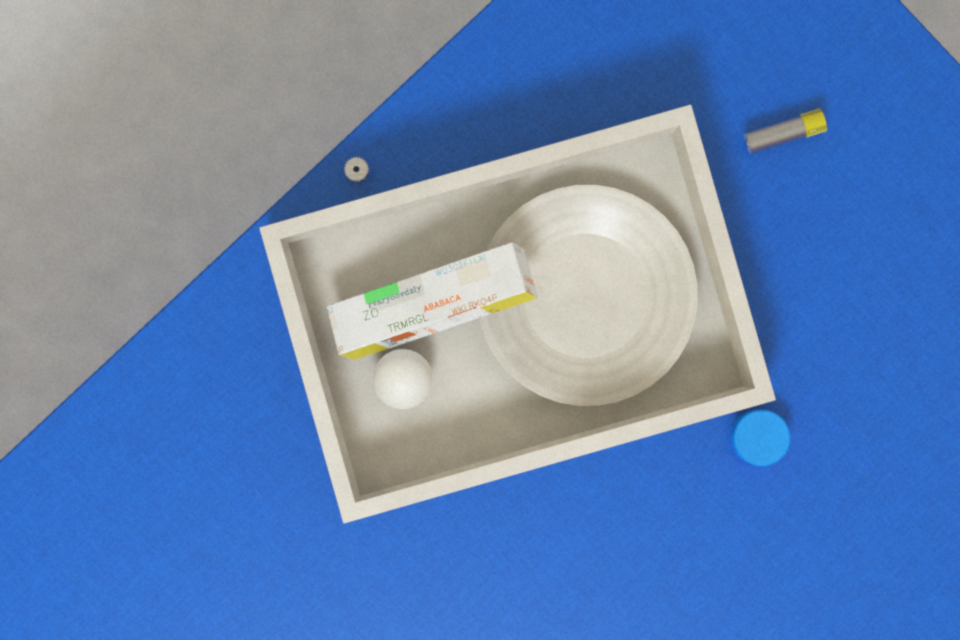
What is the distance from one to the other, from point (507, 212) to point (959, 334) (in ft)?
1.360

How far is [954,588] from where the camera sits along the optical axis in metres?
1.698

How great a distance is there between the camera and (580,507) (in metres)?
1.699

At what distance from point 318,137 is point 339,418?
747mm

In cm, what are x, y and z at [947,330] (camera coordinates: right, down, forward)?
(41.4, 0.9, 170.1)

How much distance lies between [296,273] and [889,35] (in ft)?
1.856

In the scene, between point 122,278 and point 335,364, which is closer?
point 335,364

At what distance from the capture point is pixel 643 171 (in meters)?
1.699

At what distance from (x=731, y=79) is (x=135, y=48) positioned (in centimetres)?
94.0

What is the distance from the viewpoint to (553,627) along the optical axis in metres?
1.698

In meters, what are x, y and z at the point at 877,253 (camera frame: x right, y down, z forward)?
(0.352, -0.059, 1.701)

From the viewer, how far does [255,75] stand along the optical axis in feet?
7.780

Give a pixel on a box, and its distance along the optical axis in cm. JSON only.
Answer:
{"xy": [432, 301], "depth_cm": 163.3}

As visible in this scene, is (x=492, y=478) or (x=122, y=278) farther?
(x=122, y=278)

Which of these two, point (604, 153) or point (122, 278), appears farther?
point (122, 278)

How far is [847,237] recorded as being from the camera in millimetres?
1701

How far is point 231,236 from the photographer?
2.370 m

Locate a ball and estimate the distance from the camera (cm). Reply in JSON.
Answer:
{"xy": [402, 379], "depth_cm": 164.5}

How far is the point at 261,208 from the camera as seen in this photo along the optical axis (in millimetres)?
2370
